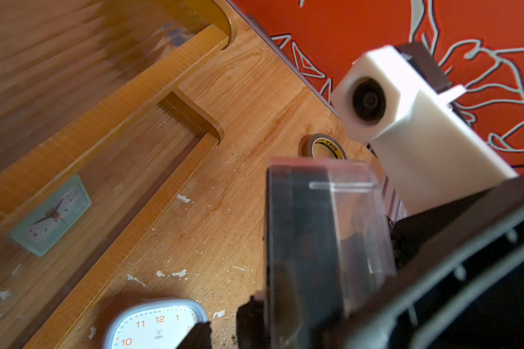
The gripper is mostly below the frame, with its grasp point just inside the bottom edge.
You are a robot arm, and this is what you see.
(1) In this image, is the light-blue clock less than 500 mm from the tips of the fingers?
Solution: yes
